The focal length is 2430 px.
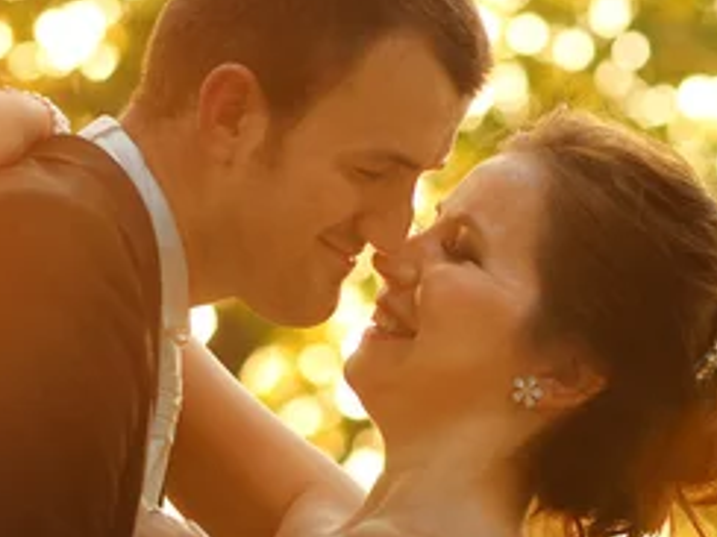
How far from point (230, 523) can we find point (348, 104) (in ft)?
3.30

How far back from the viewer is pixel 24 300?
11.0 feet

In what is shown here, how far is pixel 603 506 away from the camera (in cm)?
441

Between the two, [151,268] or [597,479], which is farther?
[597,479]

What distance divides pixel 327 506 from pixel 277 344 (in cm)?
932

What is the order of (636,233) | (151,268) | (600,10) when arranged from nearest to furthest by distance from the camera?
1. (151,268)
2. (636,233)
3. (600,10)

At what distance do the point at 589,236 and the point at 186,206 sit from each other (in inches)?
28.9

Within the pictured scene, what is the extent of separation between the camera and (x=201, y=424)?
4.75 meters

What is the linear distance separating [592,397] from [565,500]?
7.6 inches

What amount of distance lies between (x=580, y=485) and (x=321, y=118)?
0.82 metres

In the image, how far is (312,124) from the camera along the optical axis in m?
4.21

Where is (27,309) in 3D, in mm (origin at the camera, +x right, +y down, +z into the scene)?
(-455, 57, 3338)

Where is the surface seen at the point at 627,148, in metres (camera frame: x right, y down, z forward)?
(0.49, -0.22, 4.45)

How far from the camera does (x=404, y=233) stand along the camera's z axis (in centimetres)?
441

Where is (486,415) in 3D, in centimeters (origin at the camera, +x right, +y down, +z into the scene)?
(22, 26, 428)

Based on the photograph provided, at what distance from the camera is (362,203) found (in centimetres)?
431

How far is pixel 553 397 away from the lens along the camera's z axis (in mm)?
4303

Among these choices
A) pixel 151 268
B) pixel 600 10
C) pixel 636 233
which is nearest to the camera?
pixel 151 268

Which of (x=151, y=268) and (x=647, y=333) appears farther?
(x=647, y=333)

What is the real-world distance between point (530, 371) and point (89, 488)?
3.90ft

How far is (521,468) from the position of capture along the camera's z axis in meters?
4.28

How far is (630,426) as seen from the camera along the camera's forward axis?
4424 mm
